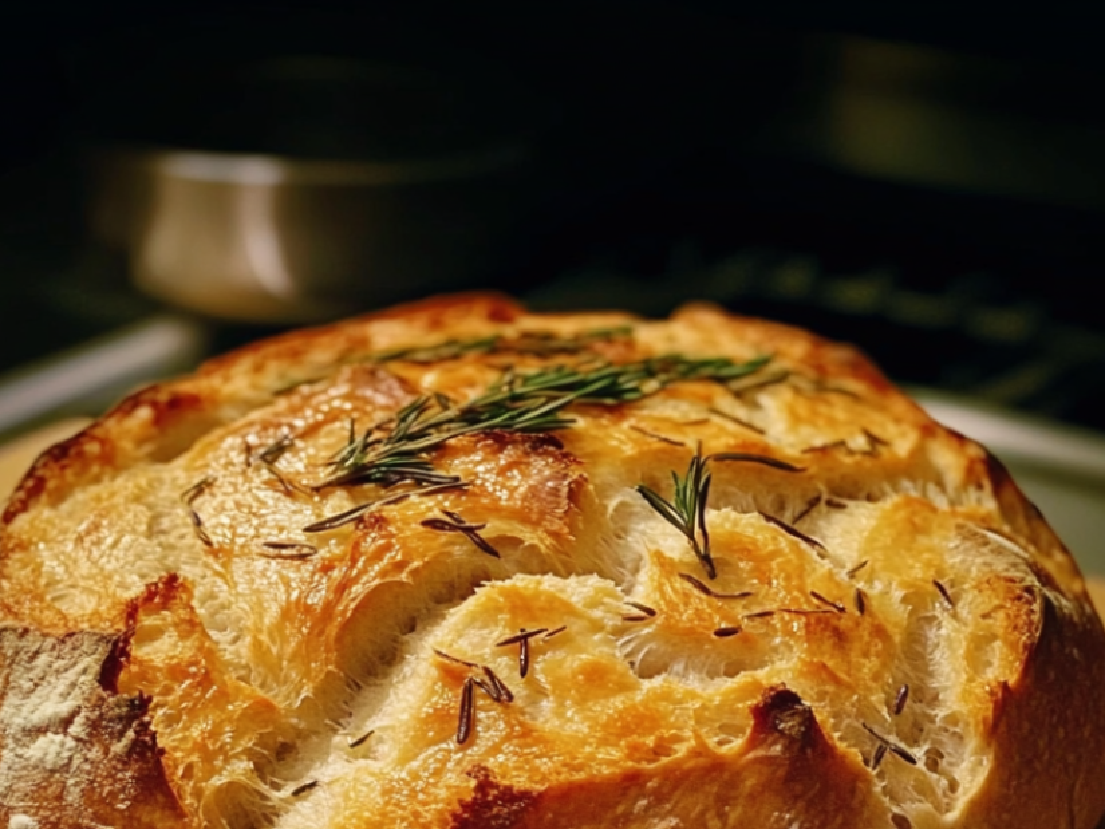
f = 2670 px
The true length of the rosemary sprig @ x=508, y=411, not its pixel size, is 3.8 in.
The round artisan bread is at a depth of 19.2 in.
A string stretched from the round artisan bread @ x=517, y=715 to the rosemary sprig @ x=508, y=411 would measure 3.5 in.
